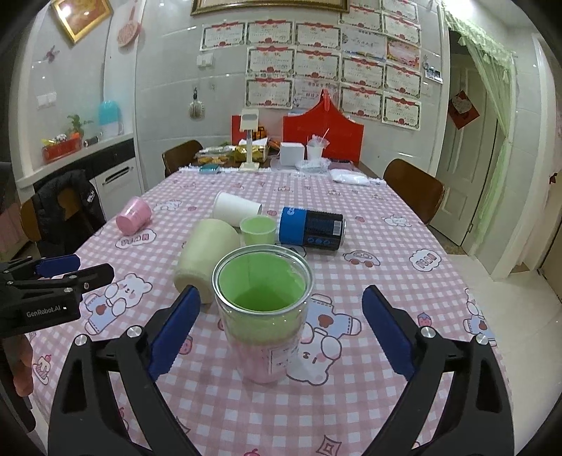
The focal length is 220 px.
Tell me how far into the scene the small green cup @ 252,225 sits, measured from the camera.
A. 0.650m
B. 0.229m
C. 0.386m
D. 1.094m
C. 0.386m
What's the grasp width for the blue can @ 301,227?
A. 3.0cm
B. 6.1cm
B. 6.1cm
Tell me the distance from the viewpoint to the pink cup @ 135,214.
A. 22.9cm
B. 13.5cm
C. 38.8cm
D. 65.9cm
C. 38.8cm
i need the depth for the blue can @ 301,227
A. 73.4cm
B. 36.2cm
B. 36.2cm
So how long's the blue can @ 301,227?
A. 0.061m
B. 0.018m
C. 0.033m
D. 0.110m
D. 0.110m
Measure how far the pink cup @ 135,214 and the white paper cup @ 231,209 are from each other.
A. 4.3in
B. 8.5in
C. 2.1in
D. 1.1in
B. 8.5in
